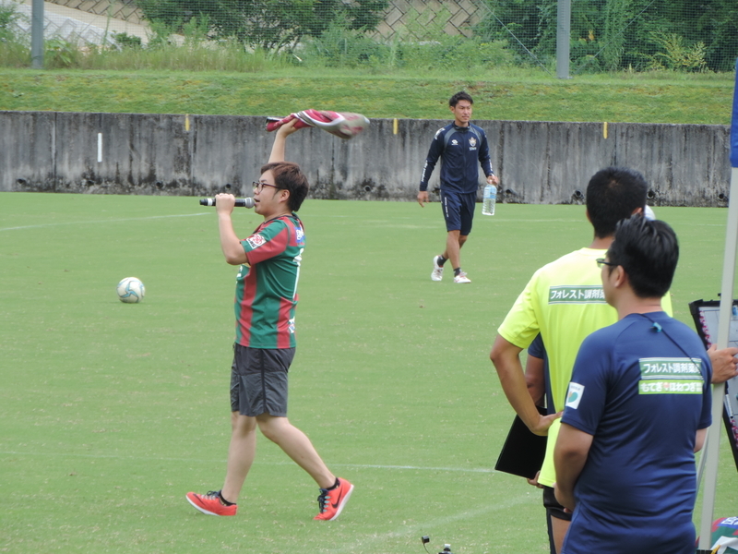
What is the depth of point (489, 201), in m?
65.750
